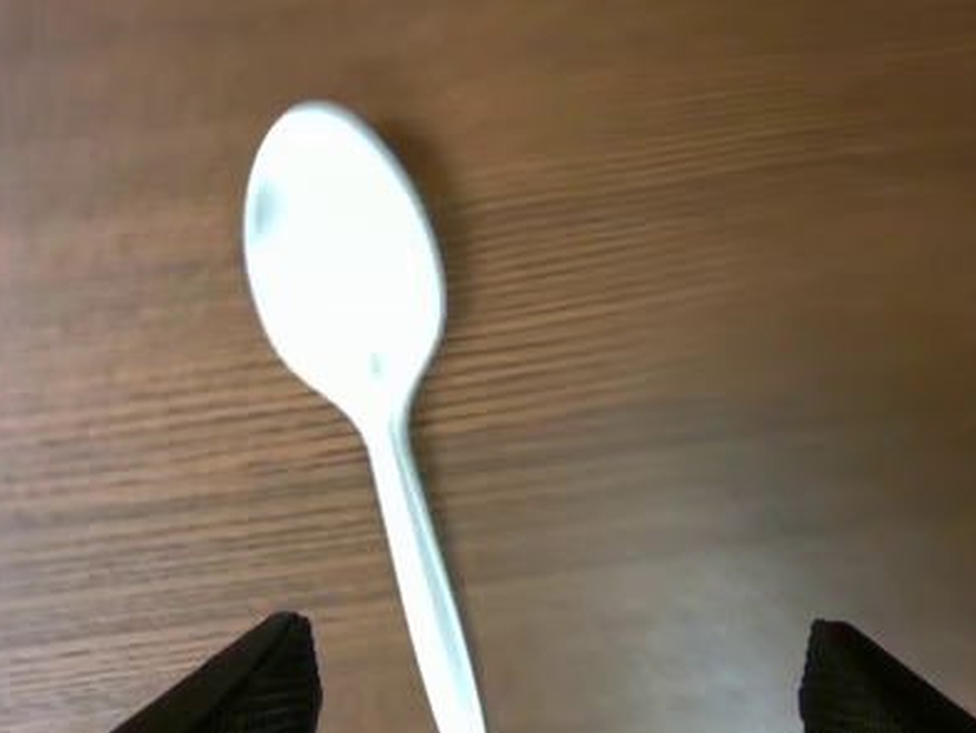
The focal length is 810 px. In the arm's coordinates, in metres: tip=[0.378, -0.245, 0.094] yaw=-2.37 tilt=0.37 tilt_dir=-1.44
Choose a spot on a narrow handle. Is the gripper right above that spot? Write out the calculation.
Narrow handle: pixel (408, 528)
Where the gripper would land: (466, 452)
Offset right in the image: about -0.015 m
Offset up in the image: about -0.016 m
Image right, in the arm's axes = (cos(yaw), sin(yaw)) = (cos(-2.37), sin(-2.37)) = (-0.717, -0.697)
Image up, in the arm's axes = (-sin(yaw), cos(yaw)) = (0.697, -0.717)
Move = offset right * image right + offset up * image up = -0.015 * (-0.717, -0.697) + (-0.016) * (0.697, -0.717) = (0.000, 0.022) m
Goal = tip + move = (0.378, -0.245) + (0.000, 0.022) = (0.378, -0.223) m
Length of the move = sqrt(0.000^2 + 0.022^2) = 0.022 m
Lined up (within 0.02 m)? 0.022 >= 0.02, so no
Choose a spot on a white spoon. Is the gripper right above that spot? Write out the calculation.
White spoon: pixel (343, 254)
Where the gripper would land: (466, 452)
Offset right in the image: about -0.027 m
Offset up in the image: about 0.047 m
Image right, in the arm's axes = (cos(yaw), sin(yaw)) = (cos(-2.37), sin(-2.37)) = (-0.717, -0.697)
Image up, in the arm's axes = (-sin(yaw), cos(yaw)) = (0.697, -0.717)
Move = offset right * image right + offset up * image up = -0.027 * (-0.717, -0.697) + 0.047 * (0.697, -0.717) = (0.052, -0.015) m
Goal = tip + move = (0.378, -0.245) + (0.052, -0.015) = (0.430, -0.260) m
Length of the move = sqrt(0.052^2 + (-0.015)^2) = 0.054 m
Lined up (within 0.02 m)? 0.054 >= 0.02, so no
